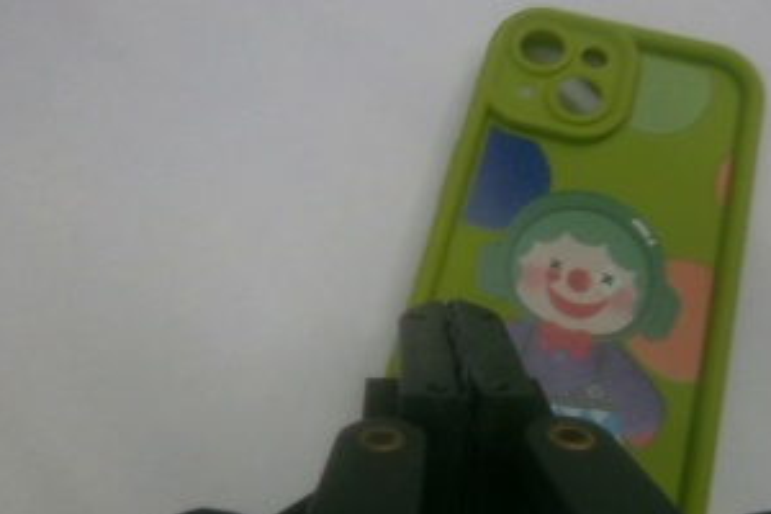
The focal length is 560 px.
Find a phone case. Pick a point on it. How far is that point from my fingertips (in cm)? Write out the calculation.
Where the fingertips would meet: at (439, 340), depth: about 11.2 cm
Phone case: at (587, 237), depth: about 14.1 cm
Ahead = object depth - fingertip depth = 14.1 - 11.2 = 2.9 cm
Right of the fingertips: about 4.0 cm
Down from the fingertips: about -2.4 cm
Straight-line distance = sqrt(ahead^2 + right^2 + down^2) = sqrt(2.9^2 + 4.0^2 + (-2.4)^2) = 5.5 cm
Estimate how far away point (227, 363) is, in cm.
14.7
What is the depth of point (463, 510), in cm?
7.3
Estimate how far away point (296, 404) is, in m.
0.143
